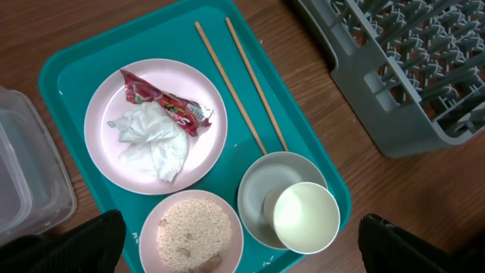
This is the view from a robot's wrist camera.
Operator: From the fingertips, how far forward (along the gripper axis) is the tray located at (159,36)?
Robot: 32.7 cm
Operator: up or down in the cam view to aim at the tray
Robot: up
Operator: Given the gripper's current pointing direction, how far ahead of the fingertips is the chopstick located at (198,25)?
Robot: 34.2 cm
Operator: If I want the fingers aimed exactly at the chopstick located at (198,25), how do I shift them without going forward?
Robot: left: 6.9 cm / up: 6.1 cm
